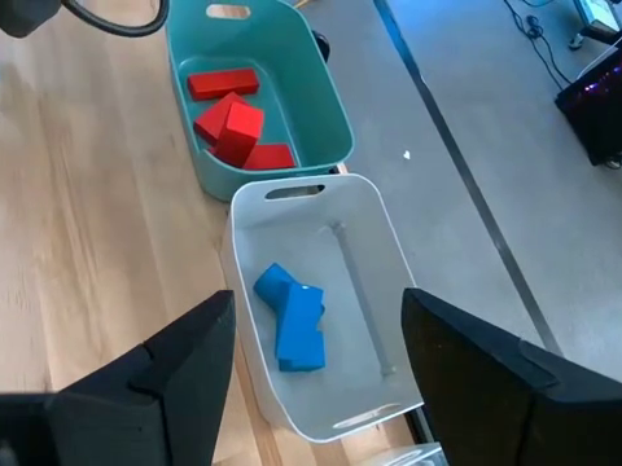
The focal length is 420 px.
(1) Is the fingertip distance to the white bin at (320, 232) shorter than 500 mm? Write 1 for yes and 0 for no.
Solution: 1
(2) Would lining up on the red block at (214, 84) mean heading right? Write 1 for yes and 0 for no.
Solution: 0
(3) In this image, is the teal bin at (266, 43) less than 1000 mm from the tips of the fingers? Write 1 for yes and 0 for no.
Solution: 1
(4) How far forward, along the gripper's axis, is the red block at (214, 84) from the tips of the jaws? Tell me briefly.
Solution: Looks like 382 mm.
